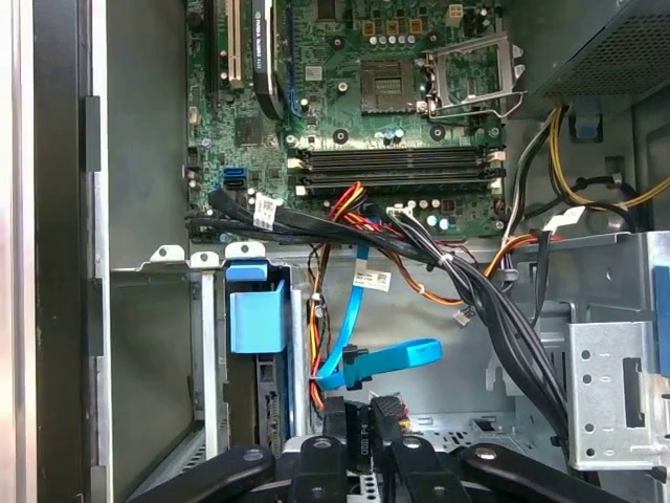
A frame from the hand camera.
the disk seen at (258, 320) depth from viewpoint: 17.9 cm
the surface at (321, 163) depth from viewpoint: 31.3 cm
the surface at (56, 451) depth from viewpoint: 16.2 cm
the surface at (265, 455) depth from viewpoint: 10.3 cm
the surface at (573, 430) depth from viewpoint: 17.2 cm
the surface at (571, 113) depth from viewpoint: 32.3 cm
